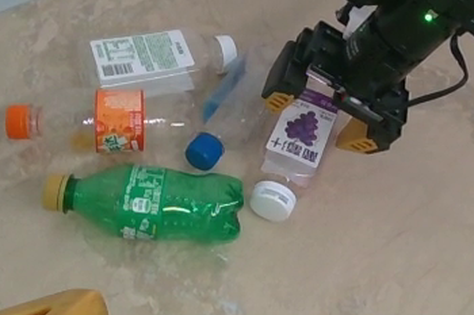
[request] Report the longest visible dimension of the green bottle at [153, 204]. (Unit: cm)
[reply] 16 centimeters.
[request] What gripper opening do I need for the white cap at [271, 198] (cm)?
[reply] 4 centimeters.
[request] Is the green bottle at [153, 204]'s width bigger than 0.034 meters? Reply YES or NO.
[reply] YES.
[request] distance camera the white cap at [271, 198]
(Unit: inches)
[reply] 19 inches.
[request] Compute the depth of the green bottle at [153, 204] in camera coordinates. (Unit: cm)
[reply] 42 centimeters.
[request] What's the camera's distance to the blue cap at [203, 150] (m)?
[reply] 0.48 meters.
